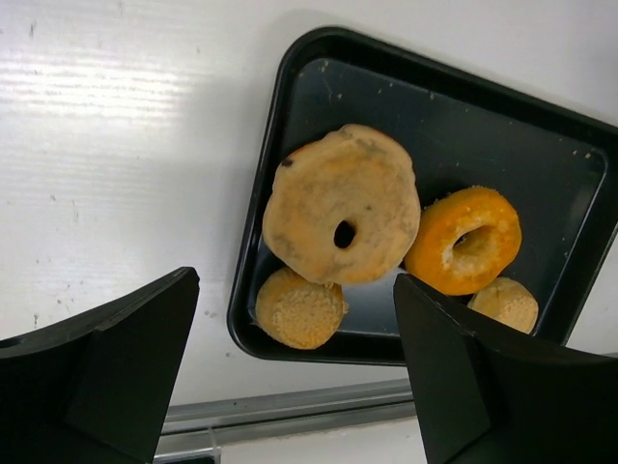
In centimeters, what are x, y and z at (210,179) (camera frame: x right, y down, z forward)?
(-6.8, -3.9, 26.1)

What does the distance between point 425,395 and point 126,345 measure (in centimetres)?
8.3

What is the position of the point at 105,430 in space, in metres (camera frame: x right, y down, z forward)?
(-0.045, 0.044, 0.084)

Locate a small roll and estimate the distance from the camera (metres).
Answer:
(298,307), 0.270 metres

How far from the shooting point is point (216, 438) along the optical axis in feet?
1.09

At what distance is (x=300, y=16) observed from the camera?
0.803 feet

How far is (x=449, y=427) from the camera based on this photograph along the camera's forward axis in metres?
0.09

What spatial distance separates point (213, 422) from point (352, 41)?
323 millimetres

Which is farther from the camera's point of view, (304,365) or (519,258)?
(519,258)

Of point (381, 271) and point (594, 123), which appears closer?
point (381, 271)

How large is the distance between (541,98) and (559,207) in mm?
106

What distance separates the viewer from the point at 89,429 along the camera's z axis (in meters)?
0.08

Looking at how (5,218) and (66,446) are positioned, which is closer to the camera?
(66,446)

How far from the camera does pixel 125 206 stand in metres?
0.25

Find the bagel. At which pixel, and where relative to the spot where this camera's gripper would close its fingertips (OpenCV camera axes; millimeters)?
(343, 233), offset (30, -18, 115)

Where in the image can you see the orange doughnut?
[463, 241]

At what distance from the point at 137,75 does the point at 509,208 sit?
0.28m

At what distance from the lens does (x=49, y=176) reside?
234 millimetres

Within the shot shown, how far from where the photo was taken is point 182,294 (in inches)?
5.27

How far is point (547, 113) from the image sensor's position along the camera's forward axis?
29.8 cm
